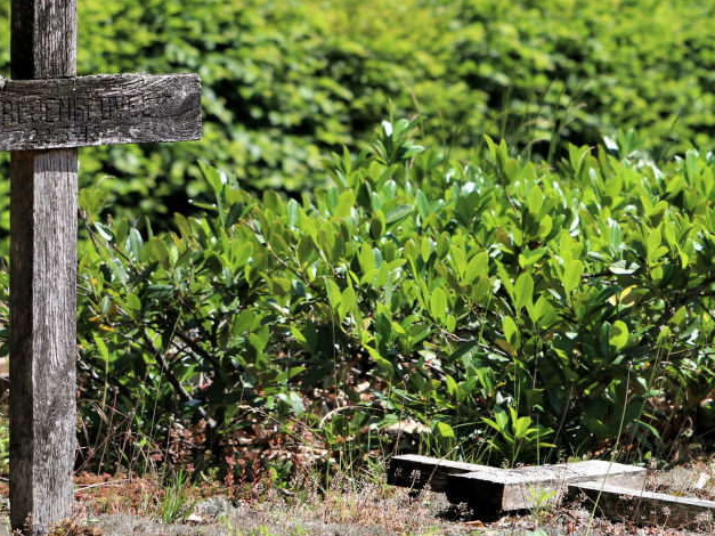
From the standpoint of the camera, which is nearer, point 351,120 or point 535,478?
point 535,478

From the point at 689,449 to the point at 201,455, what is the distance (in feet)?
5.99

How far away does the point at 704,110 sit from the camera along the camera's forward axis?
18.6 metres

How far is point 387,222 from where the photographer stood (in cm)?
958

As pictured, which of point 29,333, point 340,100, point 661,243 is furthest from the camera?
point 340,100

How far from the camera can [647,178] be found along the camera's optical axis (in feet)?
34.4

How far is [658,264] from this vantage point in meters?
9.18

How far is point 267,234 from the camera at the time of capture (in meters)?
9.13

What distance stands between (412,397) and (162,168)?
26.6 feet

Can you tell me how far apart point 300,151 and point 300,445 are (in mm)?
7888

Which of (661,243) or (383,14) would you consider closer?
(661,243)

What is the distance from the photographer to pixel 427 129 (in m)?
18.0

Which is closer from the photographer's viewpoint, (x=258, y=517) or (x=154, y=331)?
(x=258, y=517)

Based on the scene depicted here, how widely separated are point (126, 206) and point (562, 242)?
8190mm

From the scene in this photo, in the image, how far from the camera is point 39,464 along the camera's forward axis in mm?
7354

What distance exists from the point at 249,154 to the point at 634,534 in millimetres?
9591

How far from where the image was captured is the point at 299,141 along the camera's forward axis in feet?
57.3

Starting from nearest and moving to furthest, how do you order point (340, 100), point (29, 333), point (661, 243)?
point (29, 333) → point (661, 243) → point (340, 100)

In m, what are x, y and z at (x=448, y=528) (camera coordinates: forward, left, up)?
(7.69, -0.27, -0.78)

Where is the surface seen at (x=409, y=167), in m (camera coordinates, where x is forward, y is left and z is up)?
(11.11, -0.23, 0.44)

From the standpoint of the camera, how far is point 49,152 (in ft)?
24.2

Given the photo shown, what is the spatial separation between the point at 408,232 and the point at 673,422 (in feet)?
4.08

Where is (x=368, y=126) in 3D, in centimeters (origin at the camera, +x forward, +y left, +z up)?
(1820, -8, 100)
